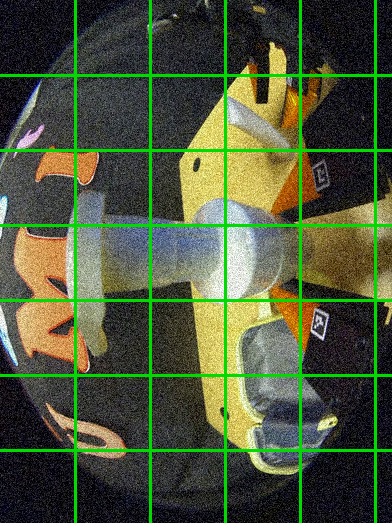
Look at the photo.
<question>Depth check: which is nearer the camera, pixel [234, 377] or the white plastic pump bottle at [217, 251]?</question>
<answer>the white plastic pump bottle at [217, 251]</answer>
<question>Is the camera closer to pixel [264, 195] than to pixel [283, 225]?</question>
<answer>no</answer>
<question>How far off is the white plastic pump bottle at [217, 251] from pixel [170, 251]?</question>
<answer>0.026 meters</answer>
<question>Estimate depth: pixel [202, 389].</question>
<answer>0.556 meters</answer>
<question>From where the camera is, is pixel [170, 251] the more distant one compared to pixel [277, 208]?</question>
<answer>no</answer>
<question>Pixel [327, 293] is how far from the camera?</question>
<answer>0.066 meters</answer>
